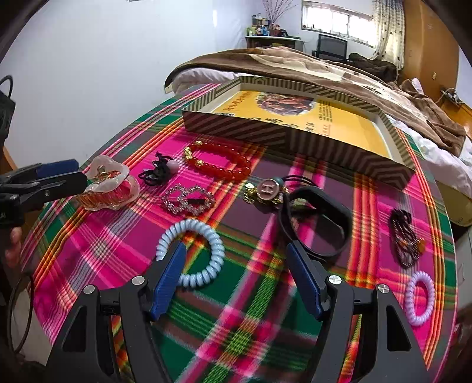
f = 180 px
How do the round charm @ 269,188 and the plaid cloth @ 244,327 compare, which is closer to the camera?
The plaid cloth
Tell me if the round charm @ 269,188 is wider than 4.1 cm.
Nope
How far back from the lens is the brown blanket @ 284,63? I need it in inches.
29.9 in
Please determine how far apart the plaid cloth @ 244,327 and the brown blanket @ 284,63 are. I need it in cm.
108.5 cm
